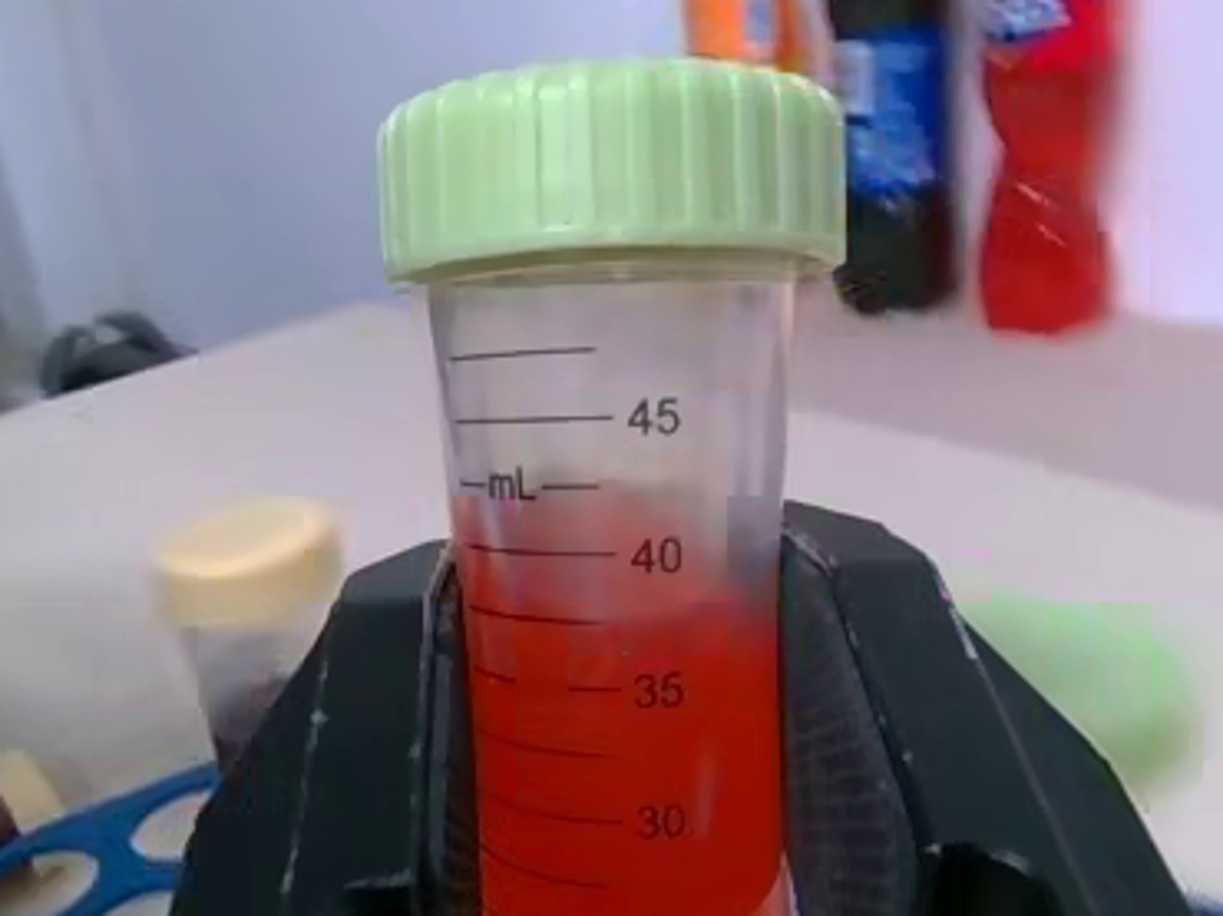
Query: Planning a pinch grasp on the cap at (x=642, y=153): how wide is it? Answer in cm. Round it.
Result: about 1 centimetre
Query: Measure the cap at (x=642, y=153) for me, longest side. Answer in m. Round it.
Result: about 0.03 metres
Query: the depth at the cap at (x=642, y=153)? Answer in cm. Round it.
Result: about 8 centimetres
